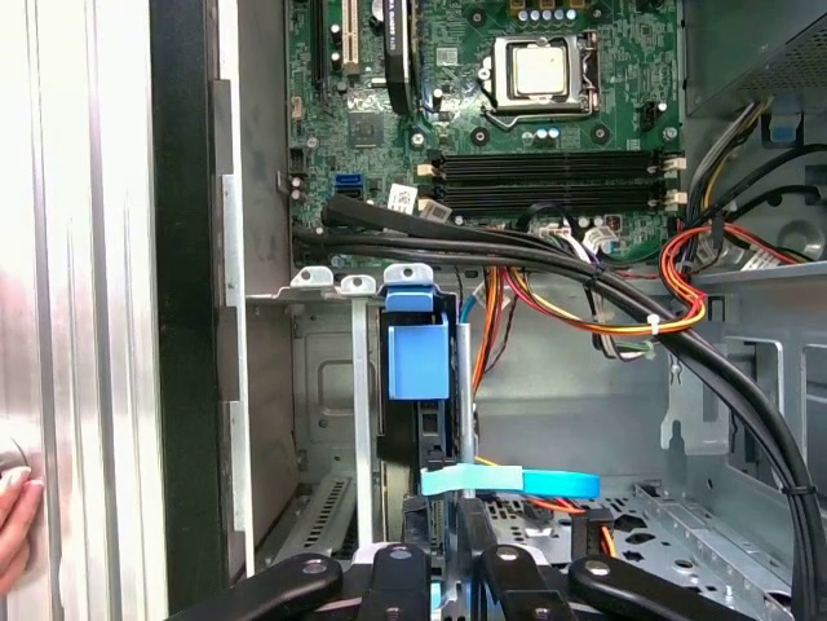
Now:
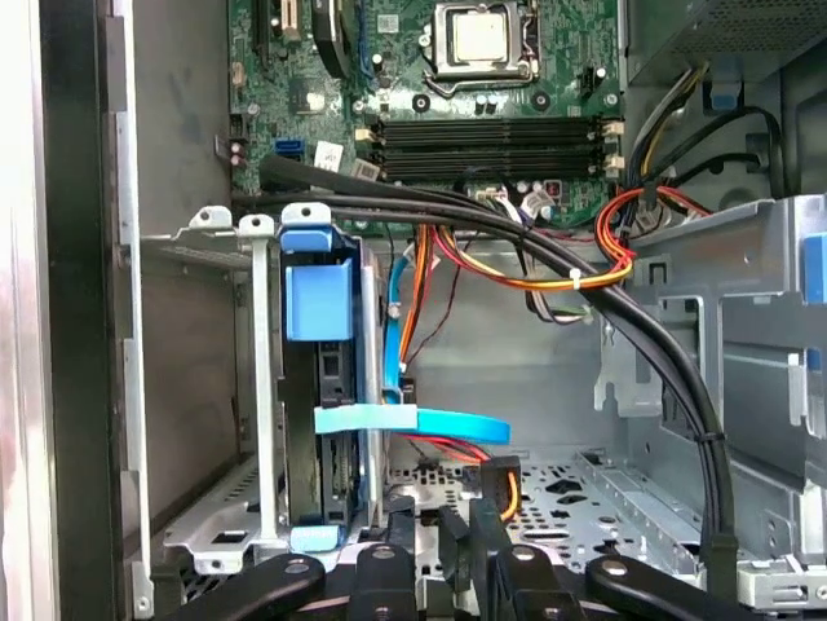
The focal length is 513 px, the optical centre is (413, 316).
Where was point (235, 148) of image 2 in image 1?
[296, 182]
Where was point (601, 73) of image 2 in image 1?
[663, 107]
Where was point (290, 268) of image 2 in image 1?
[392, 328]
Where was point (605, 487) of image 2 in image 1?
[673, 525]
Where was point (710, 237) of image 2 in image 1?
[788, 284]
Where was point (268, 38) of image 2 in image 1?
[327, 71]
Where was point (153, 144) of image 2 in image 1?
hidden
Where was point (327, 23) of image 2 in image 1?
[400, 66]
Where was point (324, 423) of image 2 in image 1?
[431, 485]
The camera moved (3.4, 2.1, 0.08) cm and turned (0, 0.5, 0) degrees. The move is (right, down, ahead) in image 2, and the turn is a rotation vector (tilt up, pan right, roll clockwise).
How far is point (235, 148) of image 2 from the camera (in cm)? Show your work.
Match in image 1: (296, 182)
Lens distortion: small
Corrected for the turn = (296, 182) rotated by (0, -0.5, 0) degrees = (291, 182)
Parallax in x = 291 - 235 = 56 px
Pixels from centre = 291 - 413 = -122 px
Depth = (focal length · move right - pixels from centre · move ahead) / parallax = (513 · 3.4 - (-122) · 0.08) / 56 = (1744.2 - (-9.76)) / 56 = 1753.96 / 56 = 31.3 cm
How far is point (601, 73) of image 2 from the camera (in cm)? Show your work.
Match in image 1: (663, 107)
Lens distortion: small
Corrected for the turn = (663, 107) rotated by (0, -0.5, 0) degrees = (657, 108)
Parallax in x = 657 - 601 = 56 px
Pixels from centre = 657 - 413 = 244 px
Depth = (focal length · move right - pixels from centre · move ahead) / parallax = (513 · 3.4 - 244 · 0.08) / 56 = (1744.2 - 19.52) / 56 = 1724.68 / 56 = 30.8 cm
